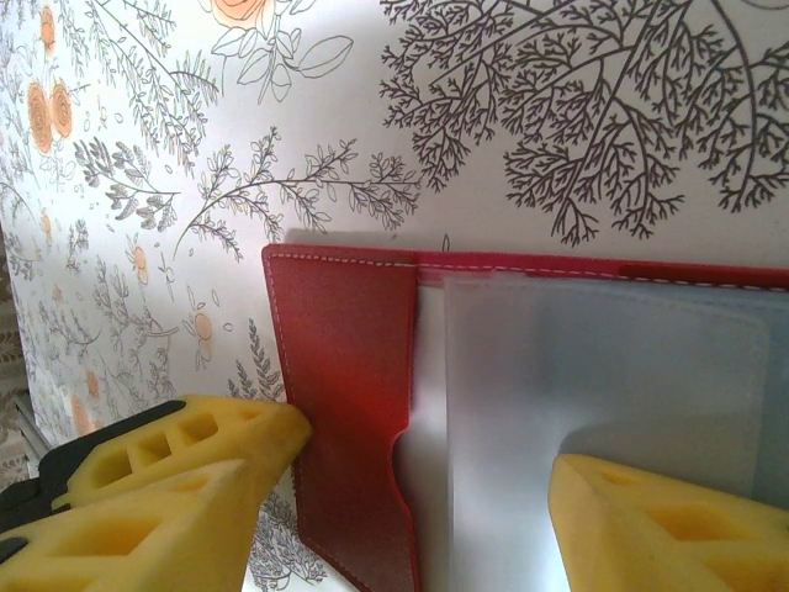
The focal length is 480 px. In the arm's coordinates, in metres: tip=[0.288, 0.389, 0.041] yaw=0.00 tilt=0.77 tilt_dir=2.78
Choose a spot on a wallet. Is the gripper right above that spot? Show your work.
Wallet: at (441, 373)
Where the gripper would land: (473, 434)
Error right in the image ≈ -0.009 m
Error up in the image ≈ 0.013 m
Image right, in the arm's axes = (cos(yaw), sin(yaw)) = (cos(0.00), sin(0.00)) = (1.000, 0.000)
Image up, in the arm's axes = (-sin(yaw), cos(yaw)) = (0.000, 1.000)
Move = error right · image right + error up · image up = -0.009 · (1.000, 0.000) + 0.013 · (0.000, 1.000) = (-0.009, 0.013) m
Goal = tip + move = (0.288, 0.389) + (-0.009, 0.013) = (0.279, 0.402) m
Distance to move = √((-0.009)² + 0.013²) = 0.016 m
Lined up (within 0.02 m)? 0.016 < 0.02, so yes
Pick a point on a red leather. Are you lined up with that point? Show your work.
Red leather: at (343, 302)
Where the gripper would land: (473, 434)
Error right in the image ≈ -0.039 m
Error up in the image ≈ 0.027 m
Image right, in the arm's axes = (cos(yaw), sin(yaw)) = (cos(0.00), sin(0.00)) = (1.000, 0.000)
Image up, in the arm's axes = (-sin(yaw), cos(yaw)) = (0.000, 1.000)
Move = error right · image right + error up · image up = -0.039 · (1.000, 0.000) + 0.027 · (0.000, 1.000) = (-0.039, 0.027) m
Goal = tip + move = (0.288, 0.389) + (-0.039, 0.027) = (0.249, 0.416) m
Distance to move = √((-0.039)² + 0.027²) = 0.047 m
Lined up (within 0.02 m)? 0.047 ≥ 0.02, so no
